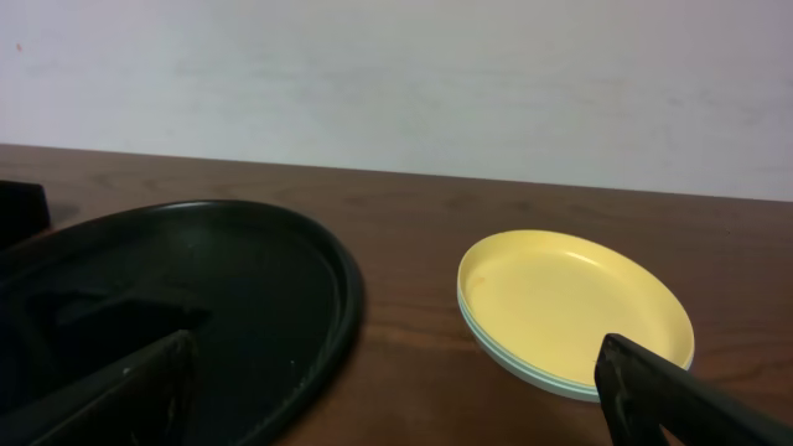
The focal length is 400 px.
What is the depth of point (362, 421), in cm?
26.3
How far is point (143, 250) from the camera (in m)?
0.423
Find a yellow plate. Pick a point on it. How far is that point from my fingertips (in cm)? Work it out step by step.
Where the fingertips would meet: at (391, 369), depth ≈ 9.5 cm
Yellow plate: at (552, 290), depth ≈ 36.6 cm
Ahead = object depth − fingertip depth = 36.6 − 9.5 = 27.1 cm
Right of the fingertips ≈ 14.5 cm
Down from the fingertips ≈ 2.8 cm
Distance = √(ahead² + right² + down²) = √(27.1² + 14.5² + 2.8²) = 30.9 cm
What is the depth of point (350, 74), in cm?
56.3
